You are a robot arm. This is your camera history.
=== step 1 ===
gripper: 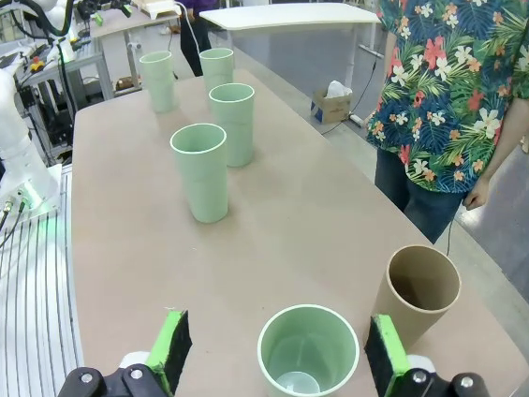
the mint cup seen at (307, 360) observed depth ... 36.6 centimeters
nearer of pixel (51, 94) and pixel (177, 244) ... Pixel (177, 244)
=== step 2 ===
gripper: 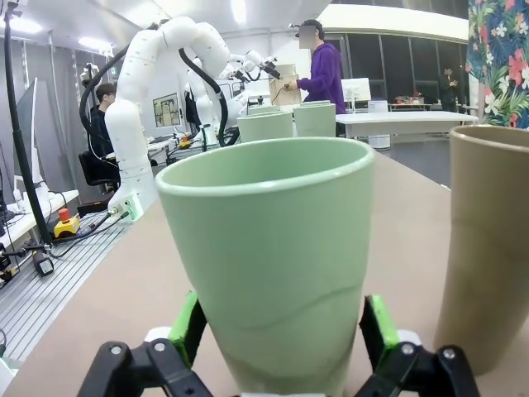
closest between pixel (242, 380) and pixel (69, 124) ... Pixel (242, 380)
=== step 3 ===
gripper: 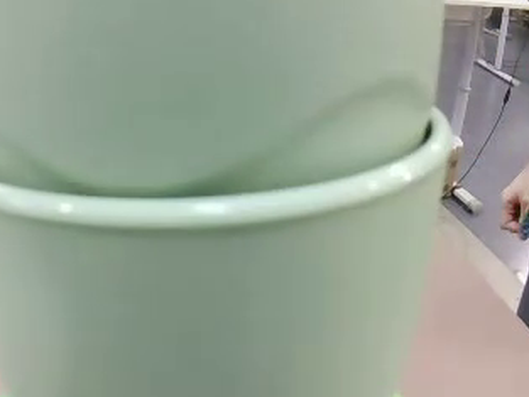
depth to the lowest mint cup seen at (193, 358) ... 7.2 centimeters
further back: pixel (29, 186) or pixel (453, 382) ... Pixel (453, 382)
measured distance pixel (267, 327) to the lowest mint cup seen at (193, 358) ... 1.0 centimeters
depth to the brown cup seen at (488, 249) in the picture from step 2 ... 12.3 centimeters
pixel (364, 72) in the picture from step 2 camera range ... 522.3 centimeters
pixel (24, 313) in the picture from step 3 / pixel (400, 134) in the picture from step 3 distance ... 5.3 centimeters
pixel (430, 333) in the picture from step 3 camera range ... 50.3 centimeters
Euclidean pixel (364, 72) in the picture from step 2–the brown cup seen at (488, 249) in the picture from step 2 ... 607.8 centimeters
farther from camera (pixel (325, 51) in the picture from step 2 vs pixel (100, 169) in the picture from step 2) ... Pixel (100, 169) in the picture from step 2
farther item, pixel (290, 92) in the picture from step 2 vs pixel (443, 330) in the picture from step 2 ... Pixel (290, 92) in the picture from step 2
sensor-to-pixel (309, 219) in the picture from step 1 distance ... 60.5 centimeters
